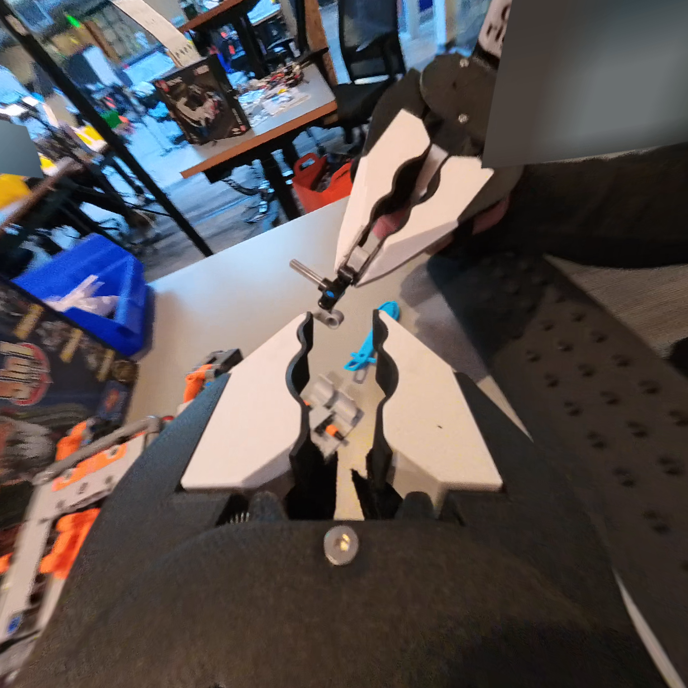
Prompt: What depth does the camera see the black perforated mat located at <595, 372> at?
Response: 19.8 centimetres

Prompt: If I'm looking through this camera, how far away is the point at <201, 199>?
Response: 293.4 centimetres

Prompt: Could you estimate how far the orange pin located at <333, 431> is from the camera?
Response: 24.1 centimetres

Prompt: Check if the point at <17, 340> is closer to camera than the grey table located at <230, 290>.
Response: yep

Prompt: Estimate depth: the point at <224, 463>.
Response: 6.6 centimetres

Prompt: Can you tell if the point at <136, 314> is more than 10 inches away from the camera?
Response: yep

